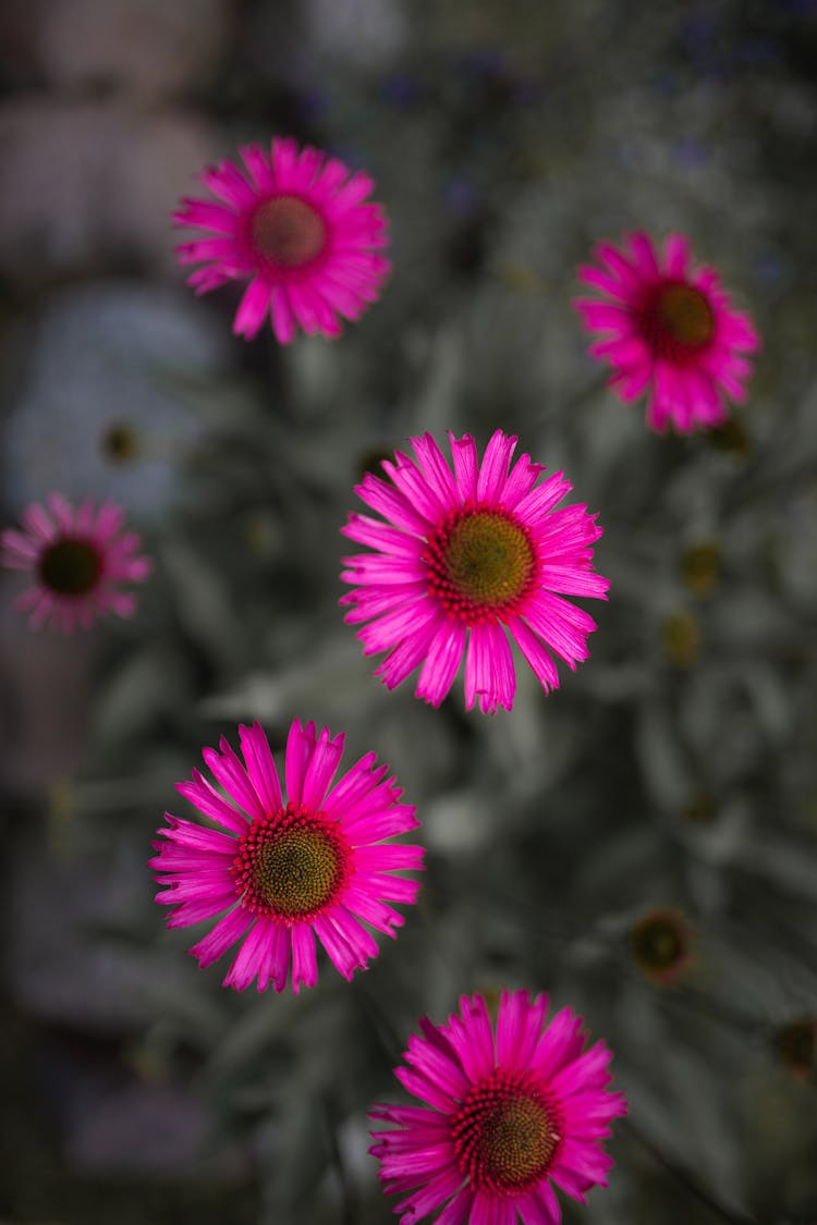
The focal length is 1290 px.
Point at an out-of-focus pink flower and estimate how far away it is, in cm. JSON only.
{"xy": [288, 239], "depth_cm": 39.6}
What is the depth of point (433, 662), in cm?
33.5
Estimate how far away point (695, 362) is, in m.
0.43
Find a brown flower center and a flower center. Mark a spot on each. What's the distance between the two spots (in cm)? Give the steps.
Brown flower center: pixel (504, 1135), depth ≈ 33.6 cm
Flower center: pixel (292, 865), depth ≈ 32.9 cm
Gap across the image ≈ 9.0 cm
Depth gap = 33.6 − 32.9 = 0.7 cm
Total distance = √(gap across the image² + depth gap²) = √(9.0² + 0.7²) = 9.0 cm
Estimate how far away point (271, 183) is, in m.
0.41
